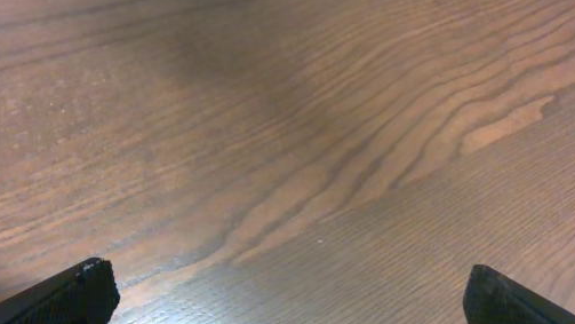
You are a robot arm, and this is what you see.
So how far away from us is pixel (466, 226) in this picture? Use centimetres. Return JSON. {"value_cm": 33.9}
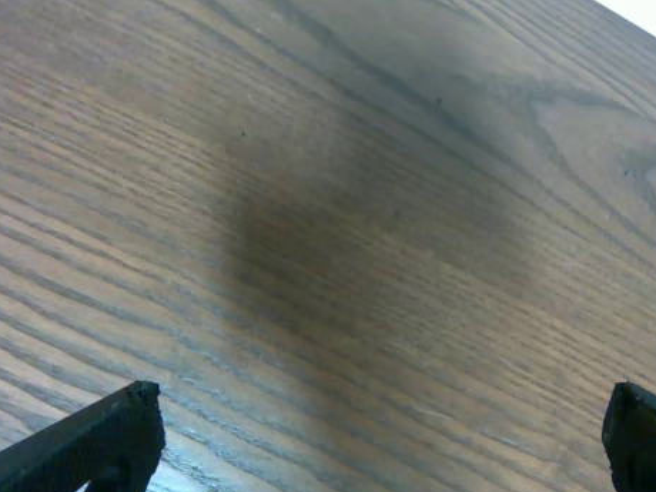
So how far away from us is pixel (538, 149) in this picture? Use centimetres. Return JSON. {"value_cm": 25.8}
